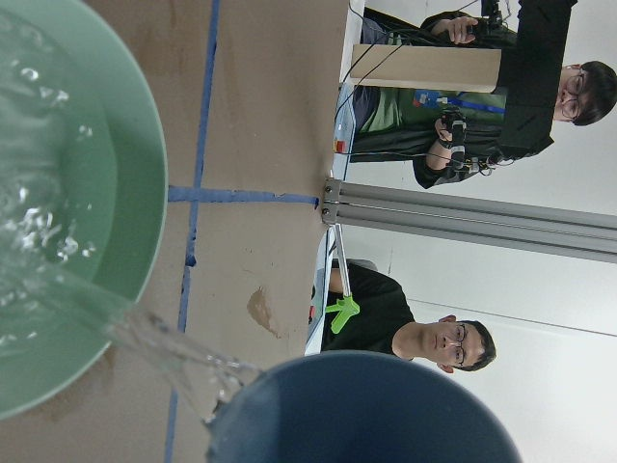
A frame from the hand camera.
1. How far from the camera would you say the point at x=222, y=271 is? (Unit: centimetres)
The point at x=222, y=271 sits about 35.9 cm away.
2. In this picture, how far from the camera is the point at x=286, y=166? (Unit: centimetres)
Maybe 48.2 cm.
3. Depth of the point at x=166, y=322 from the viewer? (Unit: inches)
11.1 in, roughly.
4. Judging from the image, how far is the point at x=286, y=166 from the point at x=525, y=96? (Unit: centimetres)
They're about 95.4 cm apart.
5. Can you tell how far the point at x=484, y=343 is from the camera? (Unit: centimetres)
Roughly 157.5 cm from the viewpoint.
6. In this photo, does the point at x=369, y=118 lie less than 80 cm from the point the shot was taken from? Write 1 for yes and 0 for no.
0
